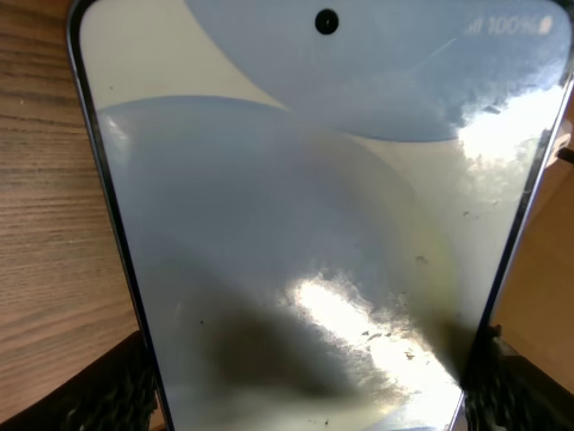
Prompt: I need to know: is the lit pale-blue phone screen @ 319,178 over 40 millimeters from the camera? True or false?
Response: true

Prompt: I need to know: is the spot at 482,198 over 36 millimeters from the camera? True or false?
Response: true

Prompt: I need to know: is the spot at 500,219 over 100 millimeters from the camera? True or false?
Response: false

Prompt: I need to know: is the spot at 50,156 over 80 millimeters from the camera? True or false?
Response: true

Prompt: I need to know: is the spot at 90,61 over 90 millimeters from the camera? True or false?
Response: false

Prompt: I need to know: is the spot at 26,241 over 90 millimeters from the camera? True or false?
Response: true

